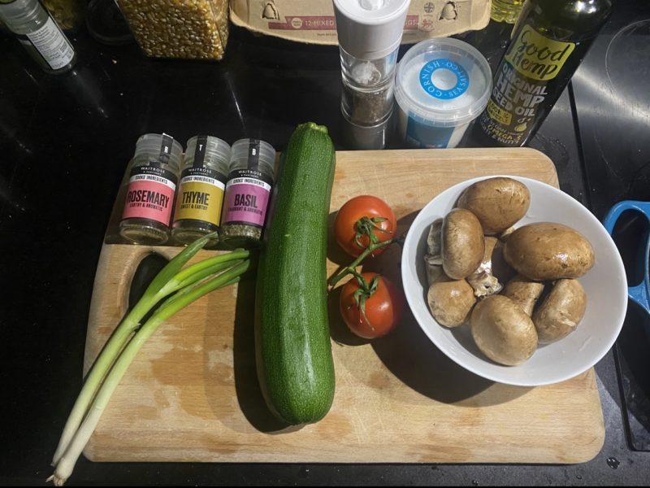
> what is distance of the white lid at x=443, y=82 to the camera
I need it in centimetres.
Approx. 54.8 centimetres.
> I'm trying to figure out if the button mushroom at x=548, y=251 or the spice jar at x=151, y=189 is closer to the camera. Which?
The button mushroom.
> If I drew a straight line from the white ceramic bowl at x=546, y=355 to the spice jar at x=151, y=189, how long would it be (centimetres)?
Approx. 34.6 centimetres.
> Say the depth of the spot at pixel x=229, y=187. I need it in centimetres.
Approx. 55.7 centimetres.
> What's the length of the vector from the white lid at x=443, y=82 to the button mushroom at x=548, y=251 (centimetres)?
Approx. 17.7 centimetres.
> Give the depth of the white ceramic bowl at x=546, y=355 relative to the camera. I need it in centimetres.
Approx. 48.4 centimetres.
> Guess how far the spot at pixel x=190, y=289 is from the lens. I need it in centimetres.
Approx. 53.7 centimetres.
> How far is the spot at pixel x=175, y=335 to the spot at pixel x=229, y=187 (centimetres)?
Approx. 13.4 centimetres.
